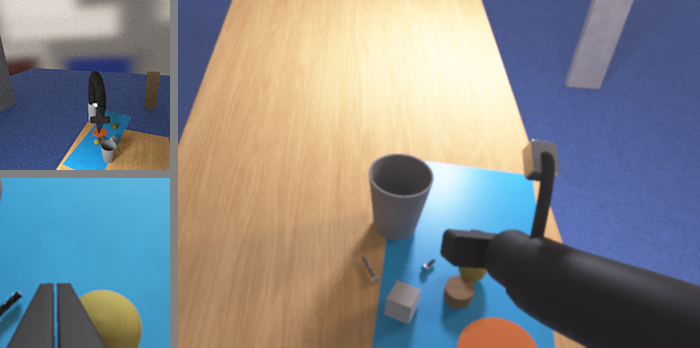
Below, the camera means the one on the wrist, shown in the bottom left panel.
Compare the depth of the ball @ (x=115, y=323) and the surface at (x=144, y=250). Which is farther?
The surface at (x=144, y=250) is the farther one.
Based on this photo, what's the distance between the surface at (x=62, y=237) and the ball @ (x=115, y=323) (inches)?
Around 3.2 in, point to point.
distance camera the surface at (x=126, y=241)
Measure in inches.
It's roughly 10.6 in from the lens.
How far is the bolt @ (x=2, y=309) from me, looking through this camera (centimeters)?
The camera is 25.5 cm from the bolt @ (x=2, y=309).
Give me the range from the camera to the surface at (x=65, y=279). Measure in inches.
Its depth is about 10.4 in.
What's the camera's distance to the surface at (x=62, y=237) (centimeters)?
27.5 cm.
